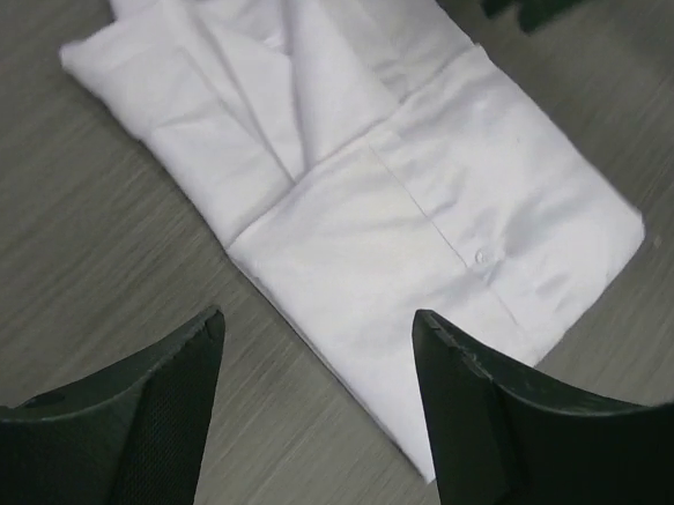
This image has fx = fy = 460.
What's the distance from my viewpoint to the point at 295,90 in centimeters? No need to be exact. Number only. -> 35
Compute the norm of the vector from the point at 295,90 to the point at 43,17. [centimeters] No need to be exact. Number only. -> 19
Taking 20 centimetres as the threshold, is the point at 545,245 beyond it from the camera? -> Yes
